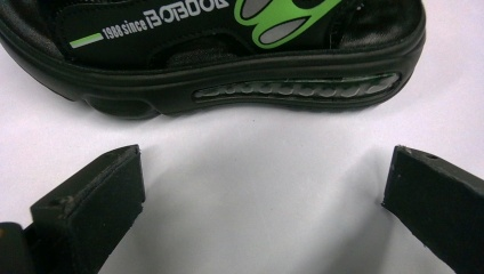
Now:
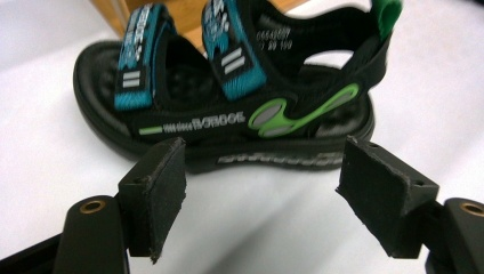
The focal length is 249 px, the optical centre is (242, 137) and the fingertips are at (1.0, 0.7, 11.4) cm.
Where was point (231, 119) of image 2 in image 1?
[205, 2]
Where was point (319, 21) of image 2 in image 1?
out of view
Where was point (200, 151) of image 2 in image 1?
[166, 77]
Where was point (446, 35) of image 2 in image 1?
out of view
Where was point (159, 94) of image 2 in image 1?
out of view
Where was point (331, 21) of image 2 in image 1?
out of view
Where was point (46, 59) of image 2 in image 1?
out of view
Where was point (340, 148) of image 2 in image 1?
[378, 66]
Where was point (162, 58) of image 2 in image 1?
out of view
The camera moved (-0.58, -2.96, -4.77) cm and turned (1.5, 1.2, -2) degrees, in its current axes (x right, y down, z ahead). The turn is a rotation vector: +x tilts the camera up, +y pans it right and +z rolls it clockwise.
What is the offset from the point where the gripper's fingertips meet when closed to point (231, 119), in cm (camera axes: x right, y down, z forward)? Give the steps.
In image 1: (205, 2)
Lens distortion: small
With the camera's turn undone = (205, 2) rotated by (-1.5, -1.2, 2) degrees = (205, 9)
Shift in y = 9 - 119 = -110 px
Pixels from centre = 9 - 137 = -128 px
Depth = (focal length × move down - pixels from centre × move ahead) / shift = (249 × (-2.96) - (-128) × (-4.77)) / (-110) = (-737.04 - 610.56) / (-110) = -1347.6 / (-110) = 12.3 cm
Right of the camera = (x - centre x) × depth / focal length = (231 - 242) × 12.3 / 249 = -0.5 cm
Down from the camera = (y - centre y) × depth / focal length = (119 - 137) × 12.3 / 249 = -0.9 cm
Offset = (right, down, depth) - fingertips = (-0.5, -0.9, 12.3) - (1.0, 0.7, 11.4) = (-1.5, -1.6, 0.9) cm
Between the fingers? maybe
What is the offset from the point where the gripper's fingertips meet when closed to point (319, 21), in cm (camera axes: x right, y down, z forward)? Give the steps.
In image 1: out of view, so can't triangulate
Estimated depth ≈ 13.9 cm
Right of the camera = (x - centre x) × depth / focal length = (319 - 242) × 13.9 / 249 = 4.3 cm
Down from the camera = (y - centre y) × depth / focal length = (21 - 137) × 13.9 / 249 = -6.5 cm
Offset = (right, down, depth) - fingertips = (4.3, -6.5, 13.9) - (1.0, 0.7, 11.4) = (3.3, -7.2, 2.5) cm
Between the fingers? no
